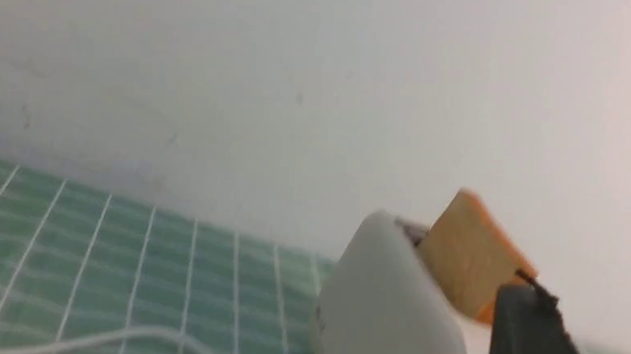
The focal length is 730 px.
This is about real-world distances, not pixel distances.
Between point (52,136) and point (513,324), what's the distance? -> ~76.1cm
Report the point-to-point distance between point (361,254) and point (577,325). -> Just about 53.1cm.
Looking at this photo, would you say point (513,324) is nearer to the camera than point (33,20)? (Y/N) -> Y
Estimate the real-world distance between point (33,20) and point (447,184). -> The distance is about 48.8cm.
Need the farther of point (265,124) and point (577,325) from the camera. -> Point (577,325), by depth.
